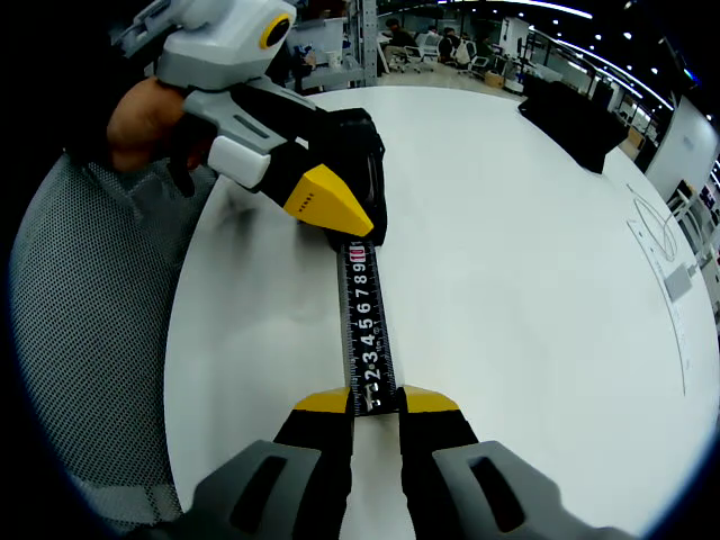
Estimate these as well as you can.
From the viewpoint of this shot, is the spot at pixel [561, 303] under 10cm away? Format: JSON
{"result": false}
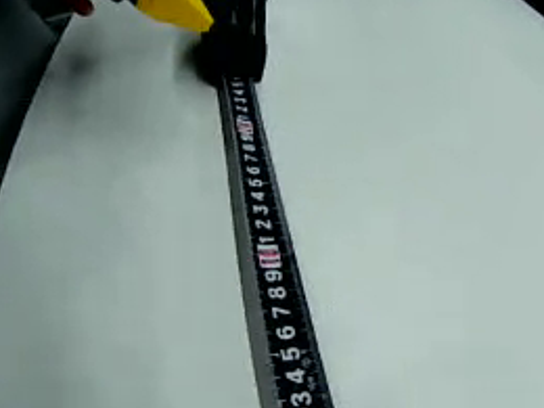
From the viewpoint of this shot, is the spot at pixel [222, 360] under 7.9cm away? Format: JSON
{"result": false}
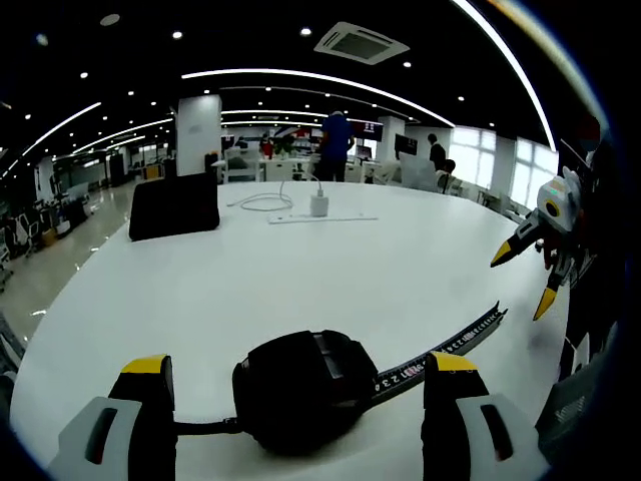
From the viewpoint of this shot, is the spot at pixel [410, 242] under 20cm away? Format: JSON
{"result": false}
